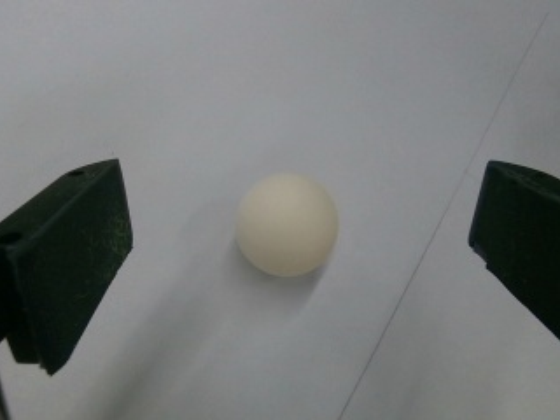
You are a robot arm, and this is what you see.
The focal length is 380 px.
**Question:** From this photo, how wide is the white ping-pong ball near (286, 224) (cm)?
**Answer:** Looks like 3.9 centimetres.

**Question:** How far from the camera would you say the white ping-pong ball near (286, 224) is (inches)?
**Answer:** Roughly 5.2 inches from the viewpoint.

